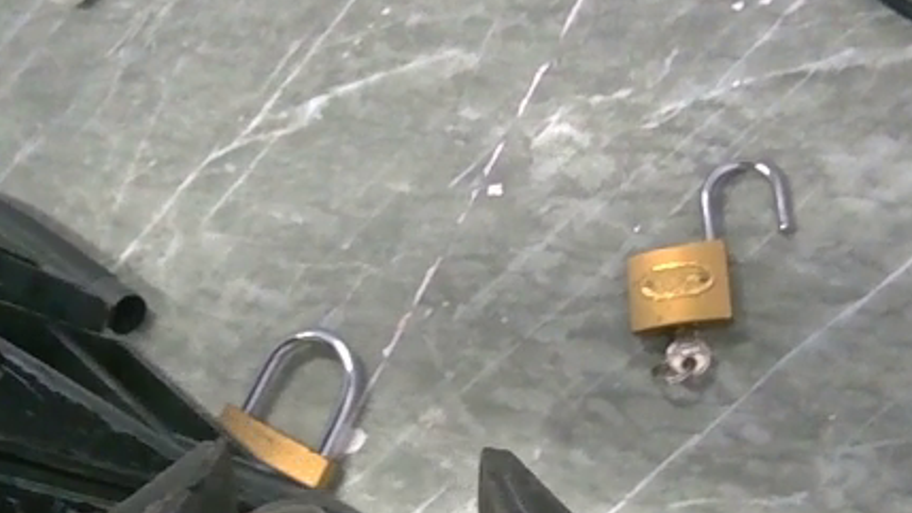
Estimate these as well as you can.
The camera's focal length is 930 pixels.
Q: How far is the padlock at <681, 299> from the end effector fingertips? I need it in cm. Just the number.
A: 22
